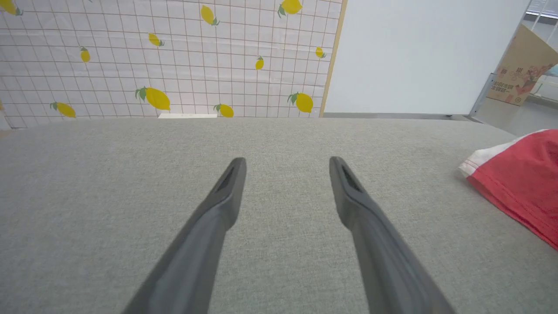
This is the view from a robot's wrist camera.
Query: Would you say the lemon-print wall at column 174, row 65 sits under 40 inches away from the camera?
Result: Yes
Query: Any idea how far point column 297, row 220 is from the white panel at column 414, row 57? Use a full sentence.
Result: A string stretched from point column 297, row 220 to the white panel at column 414, row 57 would measure 48.1 inches.
